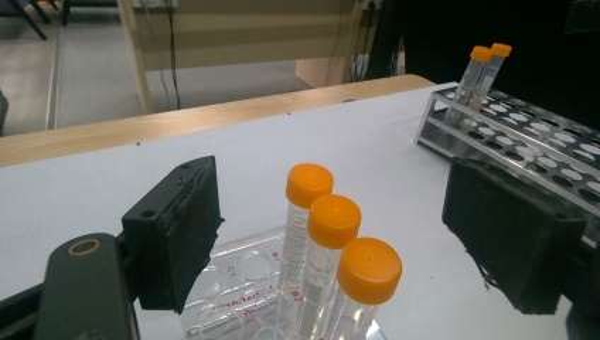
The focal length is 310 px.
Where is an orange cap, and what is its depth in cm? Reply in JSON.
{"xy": [370, 269], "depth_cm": 10.0}
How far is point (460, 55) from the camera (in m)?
1.22
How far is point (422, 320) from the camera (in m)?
0.21
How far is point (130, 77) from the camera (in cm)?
215.9
